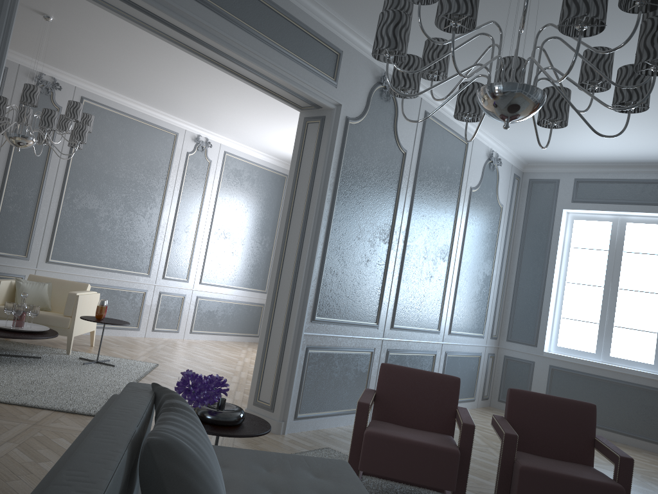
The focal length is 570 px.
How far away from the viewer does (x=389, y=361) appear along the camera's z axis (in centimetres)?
464

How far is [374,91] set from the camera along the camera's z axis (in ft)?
13.8

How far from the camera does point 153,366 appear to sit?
5.22 metres

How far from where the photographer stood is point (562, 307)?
617 centimetres

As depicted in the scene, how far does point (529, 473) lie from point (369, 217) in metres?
2.21

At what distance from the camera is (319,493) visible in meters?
1.76

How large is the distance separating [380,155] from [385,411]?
1.98m

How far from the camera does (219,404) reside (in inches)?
89.7

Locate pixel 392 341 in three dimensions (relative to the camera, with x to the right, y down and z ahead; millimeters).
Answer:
(517, 850, 4653)

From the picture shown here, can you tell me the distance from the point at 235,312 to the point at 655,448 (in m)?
5.31

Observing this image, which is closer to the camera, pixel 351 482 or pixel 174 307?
pixel 351 482

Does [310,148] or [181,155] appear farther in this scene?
[181,155]

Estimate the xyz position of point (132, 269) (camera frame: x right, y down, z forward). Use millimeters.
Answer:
(-2360, 394, 6848)

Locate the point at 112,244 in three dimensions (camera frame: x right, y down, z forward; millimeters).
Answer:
(-2521, 89, 6622)

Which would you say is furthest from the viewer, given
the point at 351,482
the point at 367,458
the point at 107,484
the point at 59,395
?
the point at 59,395

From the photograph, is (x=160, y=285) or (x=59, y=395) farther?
(x=160, y=285)

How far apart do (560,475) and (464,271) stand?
3.17 meters

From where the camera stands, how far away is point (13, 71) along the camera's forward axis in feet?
18.6

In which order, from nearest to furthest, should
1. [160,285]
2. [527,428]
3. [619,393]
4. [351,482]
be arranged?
1. [351,482]
2. [527,428]
3. [619,393]
4. [160,285]

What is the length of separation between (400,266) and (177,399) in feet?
11.4

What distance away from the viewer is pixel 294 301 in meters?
3.80

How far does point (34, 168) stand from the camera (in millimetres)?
5889

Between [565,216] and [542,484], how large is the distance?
4.31 meters
